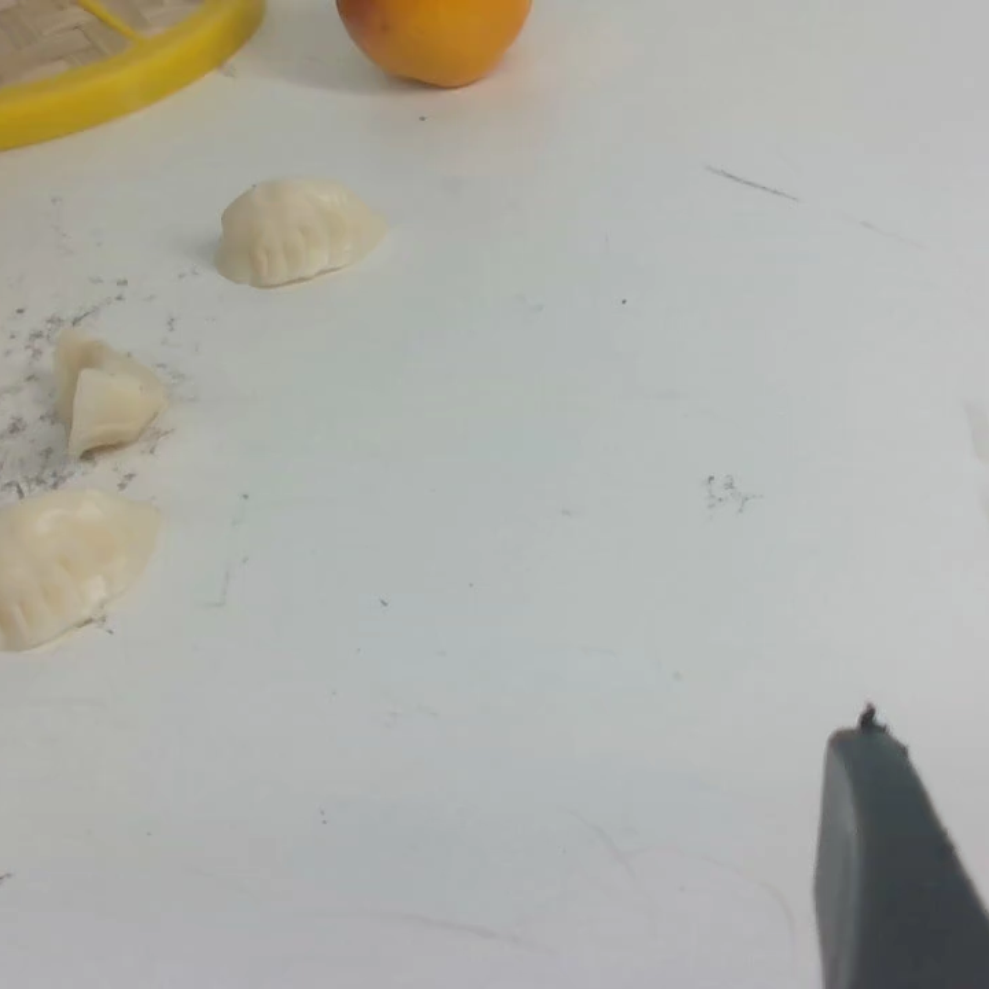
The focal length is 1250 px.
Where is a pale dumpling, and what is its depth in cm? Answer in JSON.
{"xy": [109, 389], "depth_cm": 32.7}
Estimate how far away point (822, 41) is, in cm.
42.3
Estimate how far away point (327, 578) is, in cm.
28.6
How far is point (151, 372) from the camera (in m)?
0.34
